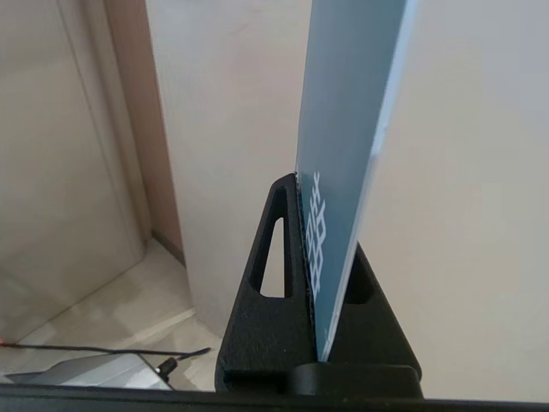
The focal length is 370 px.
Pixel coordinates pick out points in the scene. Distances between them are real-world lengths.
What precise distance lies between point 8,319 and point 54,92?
1.902ft

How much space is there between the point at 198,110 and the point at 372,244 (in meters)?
0.304

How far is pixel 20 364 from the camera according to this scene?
906 mm

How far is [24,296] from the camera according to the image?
2.937 ft

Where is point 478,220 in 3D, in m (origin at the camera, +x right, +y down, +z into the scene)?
(0.197, 0.014, 0.360)

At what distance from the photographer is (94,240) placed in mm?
989

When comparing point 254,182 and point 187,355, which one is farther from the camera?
point 187,355

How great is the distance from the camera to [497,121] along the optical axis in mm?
301

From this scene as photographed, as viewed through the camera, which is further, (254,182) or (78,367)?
(78,367)

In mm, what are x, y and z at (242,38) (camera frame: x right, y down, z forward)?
(-36, -186, 405)

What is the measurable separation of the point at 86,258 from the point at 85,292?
0.401 ft

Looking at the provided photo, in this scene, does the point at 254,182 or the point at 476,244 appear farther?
the point at 254,182

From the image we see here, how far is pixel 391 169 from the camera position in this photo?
38.6 cm

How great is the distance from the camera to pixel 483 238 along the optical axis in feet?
1.209

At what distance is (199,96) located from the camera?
1.660 ft

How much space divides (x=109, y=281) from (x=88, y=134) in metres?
0.477

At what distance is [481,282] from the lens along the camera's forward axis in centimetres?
39.9
